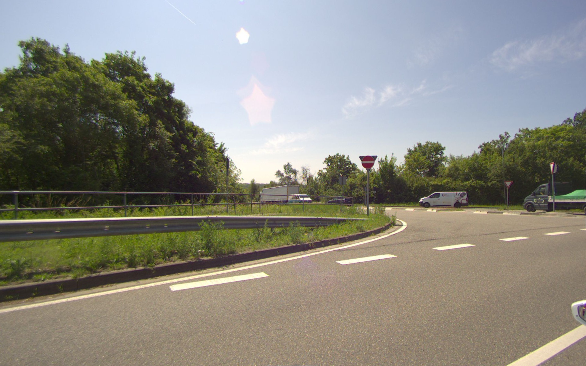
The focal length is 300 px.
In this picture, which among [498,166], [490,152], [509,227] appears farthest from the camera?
[490,152]

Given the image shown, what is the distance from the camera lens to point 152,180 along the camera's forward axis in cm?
2264

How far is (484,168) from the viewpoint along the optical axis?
42.7m

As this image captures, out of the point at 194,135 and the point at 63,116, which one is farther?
the point at 194,135

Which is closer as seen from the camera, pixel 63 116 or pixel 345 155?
pixel 63 116

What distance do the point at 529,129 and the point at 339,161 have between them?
100ft

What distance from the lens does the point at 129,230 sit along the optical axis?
5.46m

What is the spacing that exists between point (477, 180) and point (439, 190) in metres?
8.27

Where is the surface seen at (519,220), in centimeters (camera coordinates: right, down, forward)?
(1046, 156, 1398)

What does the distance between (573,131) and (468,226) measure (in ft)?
159

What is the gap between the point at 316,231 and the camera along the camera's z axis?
27.5 feet

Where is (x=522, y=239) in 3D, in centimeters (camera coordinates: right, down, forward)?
(655, 150, 866)

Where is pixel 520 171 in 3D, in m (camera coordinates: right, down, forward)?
(30.09, -1.74, 40.07)

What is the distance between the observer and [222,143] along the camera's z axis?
47111mm

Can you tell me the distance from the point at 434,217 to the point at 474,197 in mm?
30373

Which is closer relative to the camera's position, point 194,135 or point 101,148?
point 101,148

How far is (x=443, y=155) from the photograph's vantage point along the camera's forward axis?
46.7 m

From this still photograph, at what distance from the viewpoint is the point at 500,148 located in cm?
4591

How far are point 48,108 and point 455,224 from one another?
2122 cm

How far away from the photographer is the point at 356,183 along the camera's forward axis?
50.1 m

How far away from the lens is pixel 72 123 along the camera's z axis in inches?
637

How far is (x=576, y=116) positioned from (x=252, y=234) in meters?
62.7

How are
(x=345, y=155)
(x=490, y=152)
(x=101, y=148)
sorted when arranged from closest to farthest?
(x=101, y=148) → (x=490, y=152) → (x=345, y=155)
